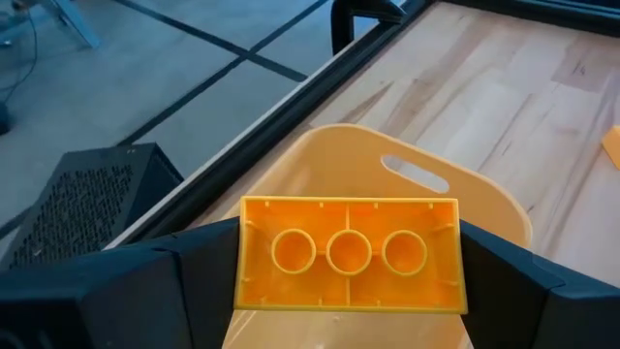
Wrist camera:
Q: Estimate the yellow brick at <350, 254>'s real width, not how big it looks in the image. Use centimeters.
A: 3.2
Q: Estimate depth: the yellow brick at <350, 254>. Use centimeters.
A: 9.0
Q: What is the longest measurement of the yellow brick at <350, 254>? Use centimeters.
A: 6.3
